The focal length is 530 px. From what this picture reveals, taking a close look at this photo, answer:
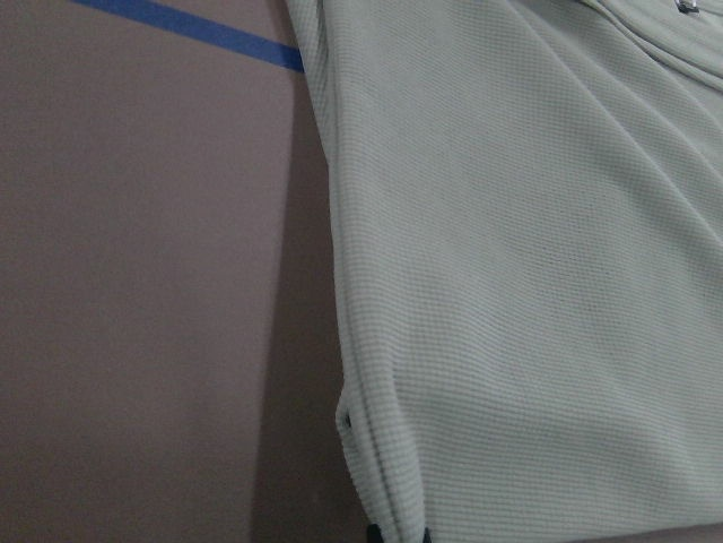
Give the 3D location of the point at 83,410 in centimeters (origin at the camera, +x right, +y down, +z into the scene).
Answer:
(-7.4, 3.6, 14.0)

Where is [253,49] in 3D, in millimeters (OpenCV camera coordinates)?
(-40, -83, 194)

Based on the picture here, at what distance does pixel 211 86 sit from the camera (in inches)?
7.19

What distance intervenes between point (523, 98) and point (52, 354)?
21.6cm

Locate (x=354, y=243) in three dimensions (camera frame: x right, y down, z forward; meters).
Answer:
(-0.003, -0.010, 0.169)

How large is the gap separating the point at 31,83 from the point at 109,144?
2.8 cm

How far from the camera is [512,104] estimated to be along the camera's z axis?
24.1cm

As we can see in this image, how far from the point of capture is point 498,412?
17.5 cm

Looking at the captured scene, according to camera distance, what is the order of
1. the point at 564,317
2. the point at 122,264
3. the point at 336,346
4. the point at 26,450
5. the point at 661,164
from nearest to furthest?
the point at 26,450
the point at 122,264
the point at 336,346
the point at 564,317
the point at 661,164

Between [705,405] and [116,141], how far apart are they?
0.264 m

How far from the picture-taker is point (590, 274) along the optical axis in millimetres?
226

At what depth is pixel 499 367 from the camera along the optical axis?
0.603 feet

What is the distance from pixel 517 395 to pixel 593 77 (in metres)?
0.180

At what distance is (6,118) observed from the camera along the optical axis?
0.498ft

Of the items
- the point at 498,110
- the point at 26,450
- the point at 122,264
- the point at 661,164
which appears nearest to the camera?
the point at 26,450

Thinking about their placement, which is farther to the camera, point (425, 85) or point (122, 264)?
point (425, 85)

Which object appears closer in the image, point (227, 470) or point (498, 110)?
point (227, 470)

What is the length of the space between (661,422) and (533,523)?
3.13 inches

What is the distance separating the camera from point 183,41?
18.3cm

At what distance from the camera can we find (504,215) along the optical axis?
0.217 metres

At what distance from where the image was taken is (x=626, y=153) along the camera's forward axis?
257 mm

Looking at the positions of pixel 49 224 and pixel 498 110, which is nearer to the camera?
pixel 49 224

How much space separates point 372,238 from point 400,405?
0.178 ft
